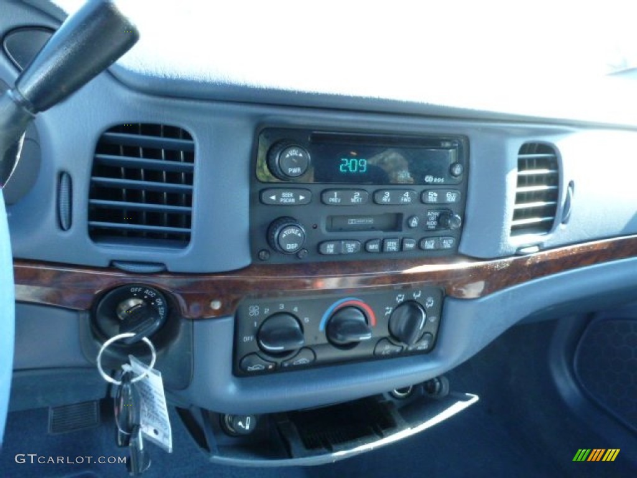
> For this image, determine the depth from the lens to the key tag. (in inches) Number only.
28.7
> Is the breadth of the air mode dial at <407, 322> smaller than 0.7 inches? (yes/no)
No
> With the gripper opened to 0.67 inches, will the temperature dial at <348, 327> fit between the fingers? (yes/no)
No
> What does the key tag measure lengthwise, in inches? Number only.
3.4
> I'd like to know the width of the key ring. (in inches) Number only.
2.0
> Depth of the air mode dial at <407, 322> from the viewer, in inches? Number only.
31.8
